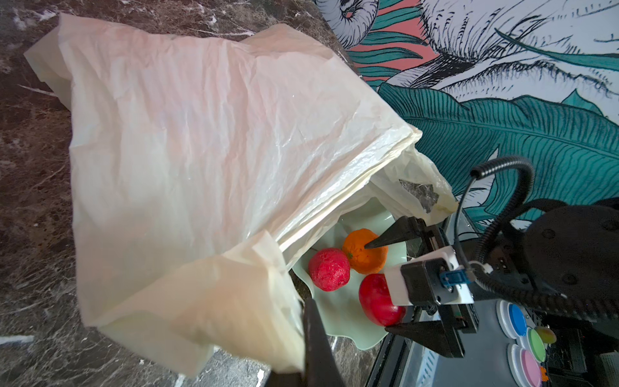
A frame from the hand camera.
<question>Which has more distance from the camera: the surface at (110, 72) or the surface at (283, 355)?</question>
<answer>For the surface at (283, 355) versus the surface at (110, 72), the deeper object is the surface at (110, 72).</answer>
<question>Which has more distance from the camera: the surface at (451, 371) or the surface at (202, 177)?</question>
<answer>For the surface at (202, 177) versus the surface at (451, 371), the deeper object is the surface at (451, 371).</answer>
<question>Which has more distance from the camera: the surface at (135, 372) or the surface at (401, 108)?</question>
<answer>For the surface at (401, 108) versus the surface at (135, 372), the deeper object is the surface at (401, 108).</answer>
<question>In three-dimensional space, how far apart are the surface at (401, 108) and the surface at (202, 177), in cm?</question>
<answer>The 3D distance between the surface at (401, 108) and the surface at (202, 177) comes to 68.5 centimeters.</answer>
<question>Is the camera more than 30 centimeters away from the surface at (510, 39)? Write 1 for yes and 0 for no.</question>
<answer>1</answer>
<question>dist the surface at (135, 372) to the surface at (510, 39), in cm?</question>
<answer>A string stretched from the surface at (135, 372) to the surface at (510, 39) would measure 81.2 centimeters.</answer>
